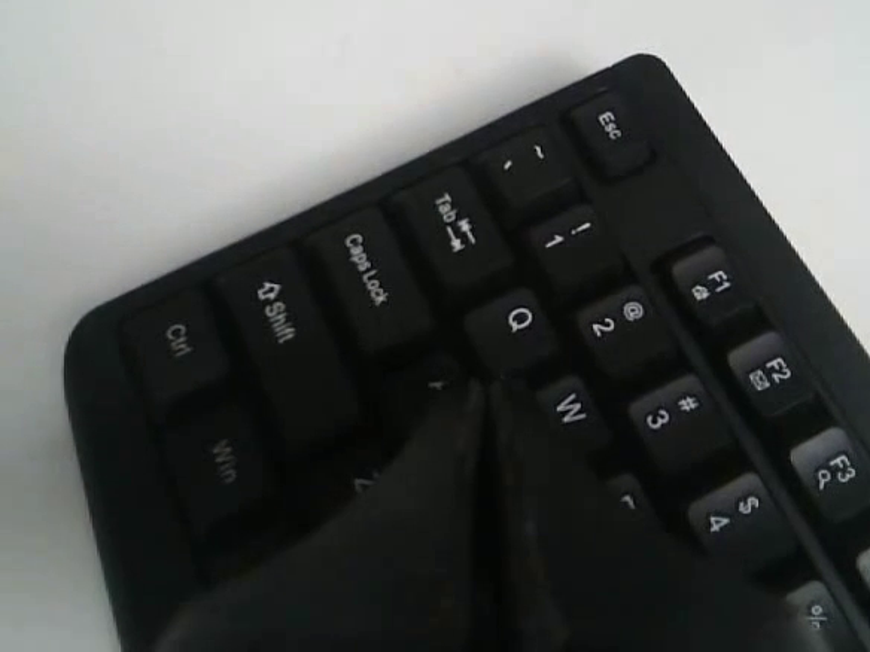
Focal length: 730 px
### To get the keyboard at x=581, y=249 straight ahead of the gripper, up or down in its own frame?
Shift up.

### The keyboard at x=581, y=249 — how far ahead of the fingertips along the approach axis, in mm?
Something like 33 millimeters.

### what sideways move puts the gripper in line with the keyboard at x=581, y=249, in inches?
Should be 0.8 inches right.

